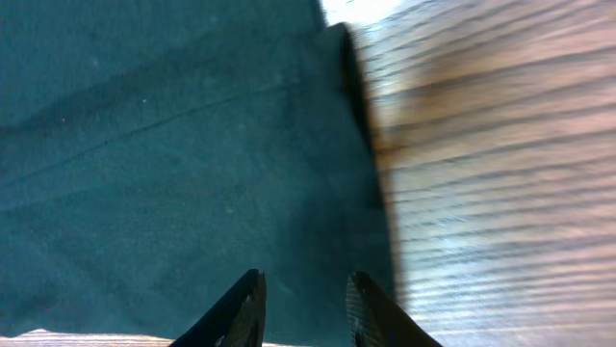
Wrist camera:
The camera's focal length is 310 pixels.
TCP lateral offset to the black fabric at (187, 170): Left: 5.5 centimetres
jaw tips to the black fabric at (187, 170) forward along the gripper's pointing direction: 6.0 centimetres
